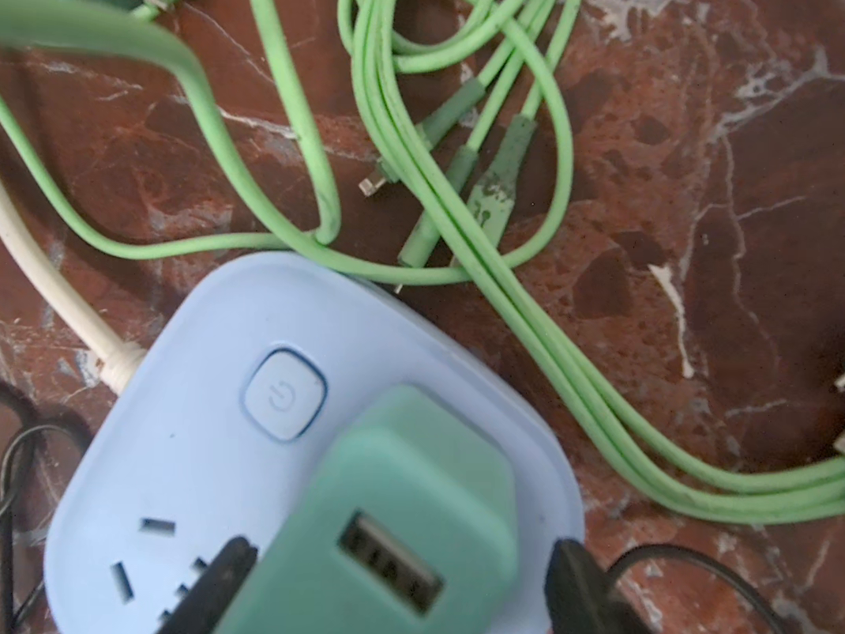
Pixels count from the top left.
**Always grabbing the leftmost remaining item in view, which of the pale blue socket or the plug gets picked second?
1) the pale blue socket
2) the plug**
2

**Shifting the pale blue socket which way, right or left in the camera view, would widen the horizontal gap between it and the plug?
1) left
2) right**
1

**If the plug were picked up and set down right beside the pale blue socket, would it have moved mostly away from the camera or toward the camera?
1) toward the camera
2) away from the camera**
2

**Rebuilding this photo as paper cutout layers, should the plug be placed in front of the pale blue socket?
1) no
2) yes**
2

